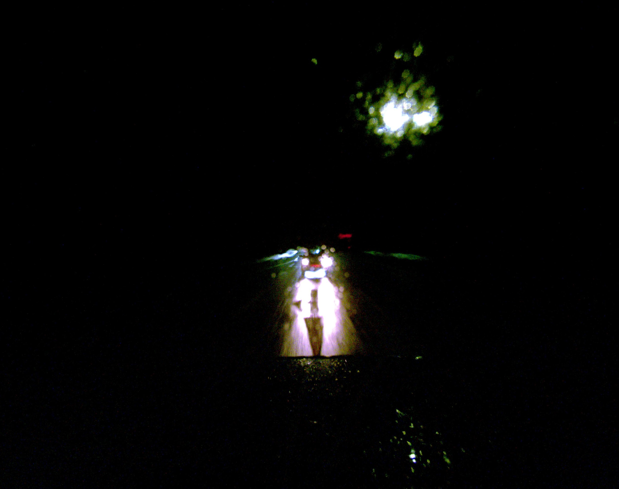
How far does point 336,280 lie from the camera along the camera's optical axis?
10253 millimetres

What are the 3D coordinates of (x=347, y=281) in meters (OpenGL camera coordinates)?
(1.68, -1.57, -9.93)

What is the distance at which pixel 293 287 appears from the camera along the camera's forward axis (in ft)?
29.4

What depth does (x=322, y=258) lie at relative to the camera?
13.2m

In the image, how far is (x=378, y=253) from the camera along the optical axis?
21.7m

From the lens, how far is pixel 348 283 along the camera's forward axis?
30.6ft

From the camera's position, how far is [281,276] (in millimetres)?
12158

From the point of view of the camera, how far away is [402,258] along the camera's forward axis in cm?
1560

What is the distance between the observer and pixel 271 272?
14.2 metres

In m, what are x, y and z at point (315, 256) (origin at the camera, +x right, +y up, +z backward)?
(0.29, -0.55, -12.23)

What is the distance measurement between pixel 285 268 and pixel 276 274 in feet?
9.34

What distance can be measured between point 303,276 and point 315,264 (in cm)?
125

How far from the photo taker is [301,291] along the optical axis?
8.10 meters

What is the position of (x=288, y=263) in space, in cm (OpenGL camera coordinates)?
(-208, -156, -1990)
